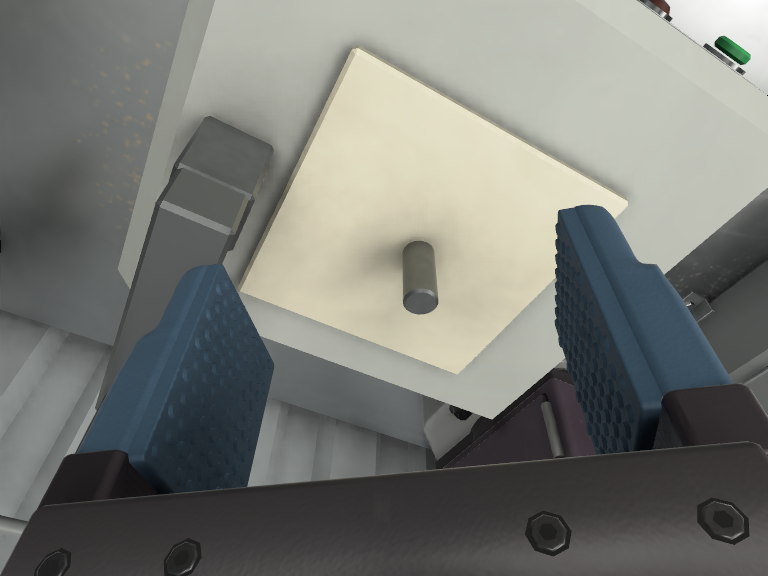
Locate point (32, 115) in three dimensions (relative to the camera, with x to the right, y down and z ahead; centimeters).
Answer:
(-25.4, -12.4, 38.0)

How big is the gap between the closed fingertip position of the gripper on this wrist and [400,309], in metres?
0.192

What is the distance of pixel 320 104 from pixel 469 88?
0.069 metres

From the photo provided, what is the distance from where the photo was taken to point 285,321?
344 mm

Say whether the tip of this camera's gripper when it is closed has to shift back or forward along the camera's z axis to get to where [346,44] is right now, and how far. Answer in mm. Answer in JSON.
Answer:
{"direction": "forward", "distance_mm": 98}

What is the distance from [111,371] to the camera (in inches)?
10.05

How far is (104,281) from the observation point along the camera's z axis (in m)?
0.485

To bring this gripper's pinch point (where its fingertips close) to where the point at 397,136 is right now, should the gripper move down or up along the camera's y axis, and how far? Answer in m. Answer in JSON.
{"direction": "up", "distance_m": 0.074}

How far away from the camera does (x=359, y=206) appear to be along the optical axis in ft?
0.901

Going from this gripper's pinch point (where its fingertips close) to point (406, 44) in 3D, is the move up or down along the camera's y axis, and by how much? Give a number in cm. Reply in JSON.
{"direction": "up", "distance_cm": 10.8}

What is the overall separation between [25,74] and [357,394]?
0.411 metres

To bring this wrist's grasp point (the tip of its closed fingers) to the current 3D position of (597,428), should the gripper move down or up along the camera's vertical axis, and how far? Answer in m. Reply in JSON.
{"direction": "down", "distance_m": 0.025}

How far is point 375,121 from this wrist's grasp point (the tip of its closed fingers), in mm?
138

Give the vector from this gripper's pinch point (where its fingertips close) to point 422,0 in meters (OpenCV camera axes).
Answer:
(0.013, -0.121, 0.086)

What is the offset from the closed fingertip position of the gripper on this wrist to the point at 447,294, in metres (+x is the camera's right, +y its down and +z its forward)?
(0.035, 0.002, 0.183)

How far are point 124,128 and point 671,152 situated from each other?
0.358m

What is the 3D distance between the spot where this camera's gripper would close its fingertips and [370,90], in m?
0.137

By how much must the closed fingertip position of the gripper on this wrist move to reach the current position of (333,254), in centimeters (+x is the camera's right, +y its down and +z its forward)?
(-3.2, -2.1, 16.5)

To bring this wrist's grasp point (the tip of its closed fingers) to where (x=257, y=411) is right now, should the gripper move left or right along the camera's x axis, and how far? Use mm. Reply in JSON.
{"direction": "left", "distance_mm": 35}

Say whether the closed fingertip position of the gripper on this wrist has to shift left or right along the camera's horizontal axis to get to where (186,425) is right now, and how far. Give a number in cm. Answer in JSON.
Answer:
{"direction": "left", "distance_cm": 4.0}
